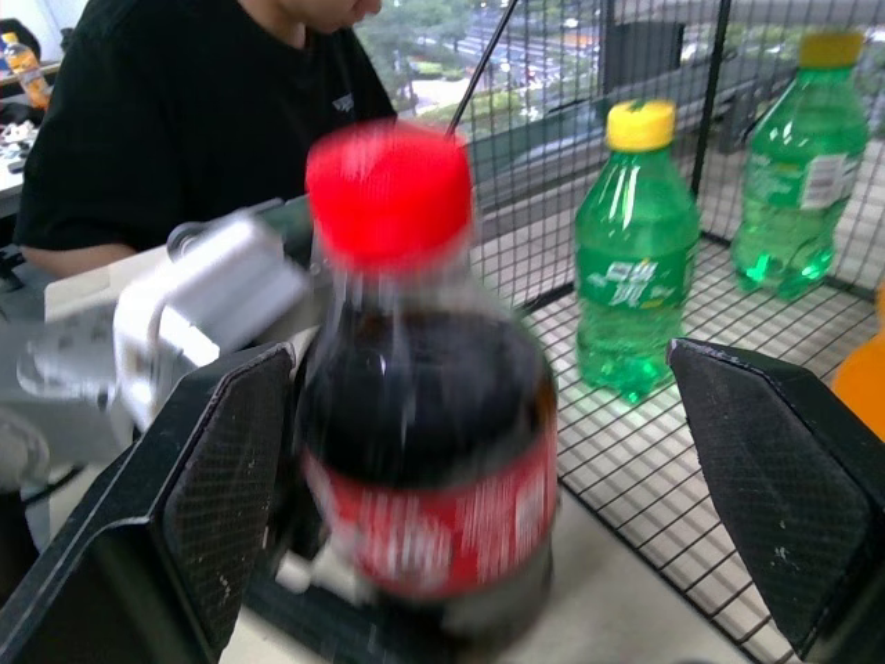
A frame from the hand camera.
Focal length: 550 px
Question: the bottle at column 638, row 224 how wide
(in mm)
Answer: 56 millimeters

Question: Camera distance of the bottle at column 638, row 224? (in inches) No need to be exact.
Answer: 10 inches

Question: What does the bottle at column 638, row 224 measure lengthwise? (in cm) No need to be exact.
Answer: 16 centimeters

